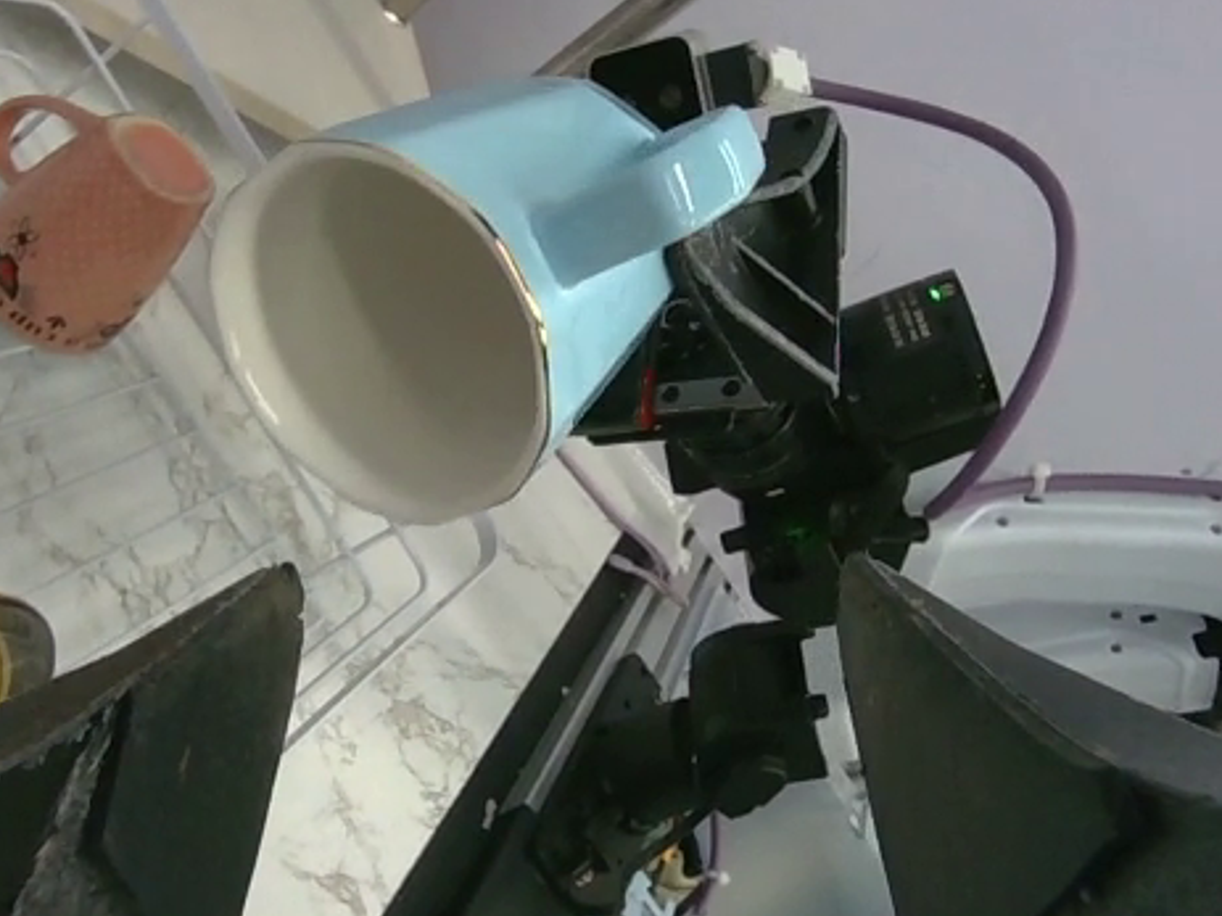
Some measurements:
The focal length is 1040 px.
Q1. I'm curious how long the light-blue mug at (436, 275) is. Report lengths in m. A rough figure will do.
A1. 0.11 meters or so.

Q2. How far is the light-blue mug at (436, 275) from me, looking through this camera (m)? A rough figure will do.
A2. Around 0.22 meters.

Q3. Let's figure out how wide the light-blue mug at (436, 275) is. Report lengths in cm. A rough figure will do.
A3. I'd put it at 7 centimeters.

